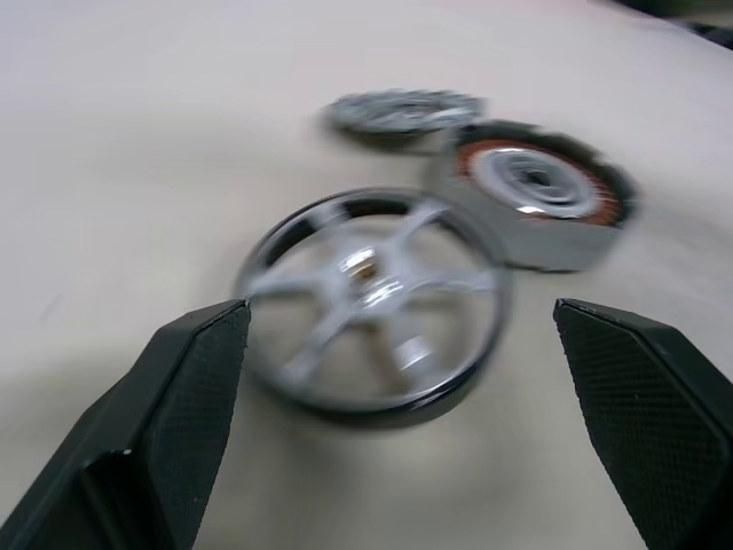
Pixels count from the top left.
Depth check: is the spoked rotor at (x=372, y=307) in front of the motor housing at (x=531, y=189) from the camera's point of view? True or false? true
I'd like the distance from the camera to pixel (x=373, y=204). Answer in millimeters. Roughly 159 millimeters.
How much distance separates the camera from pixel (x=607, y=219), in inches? I'd estimate 7.5 inches.
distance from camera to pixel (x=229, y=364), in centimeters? Estimated at 8.8 centimeters.
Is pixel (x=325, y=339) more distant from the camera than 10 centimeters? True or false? true
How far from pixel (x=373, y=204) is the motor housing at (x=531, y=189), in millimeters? 80 millimeters
